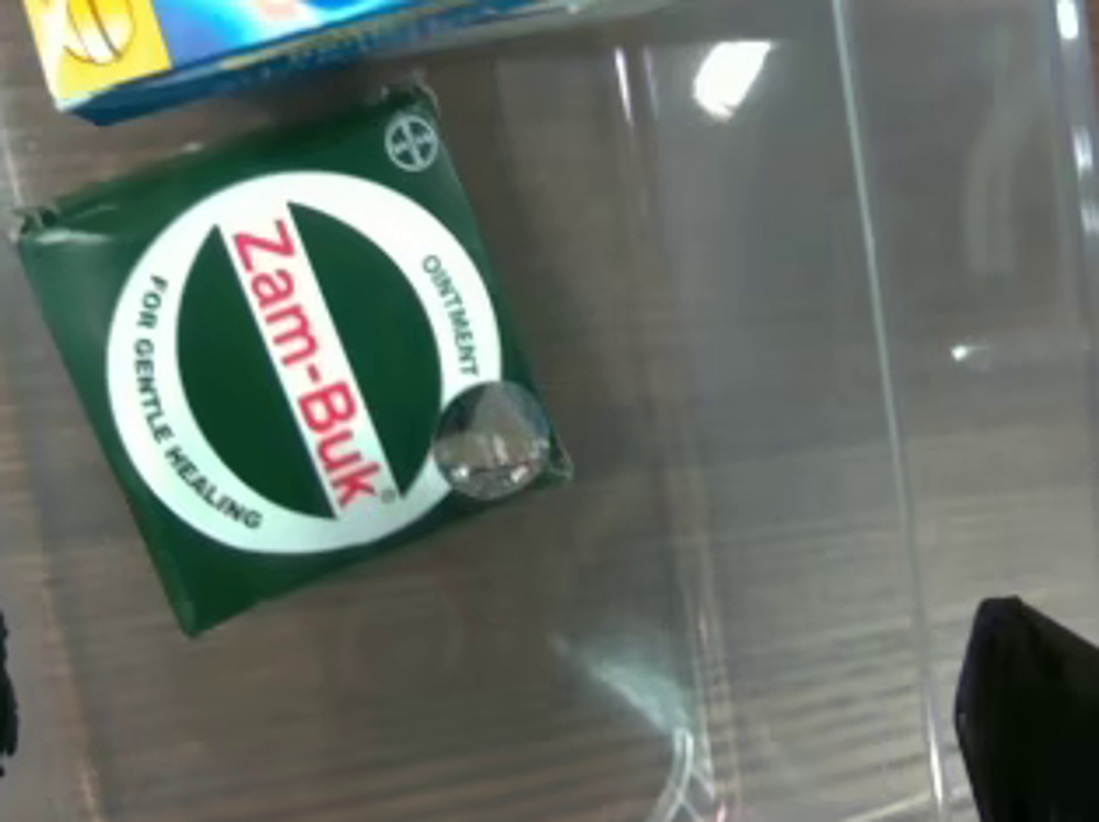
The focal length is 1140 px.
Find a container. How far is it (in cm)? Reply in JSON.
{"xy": [624, 687], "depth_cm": 20.9}
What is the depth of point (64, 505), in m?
0.184
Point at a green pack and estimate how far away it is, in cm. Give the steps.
Pixel: (260, 274)
Edges: (213, 151), (380, 551)
Size in the image = sqrt((380 - 213)^2 + (551 - 151)^2) = 433 px
Physical size: about 6.3 cm
Distance from the camera = focal length * physical size / size in the image = 1140 * 6.3 / 433 = 16.6 cm
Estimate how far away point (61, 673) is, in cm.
18.5
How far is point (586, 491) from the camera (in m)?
0.206
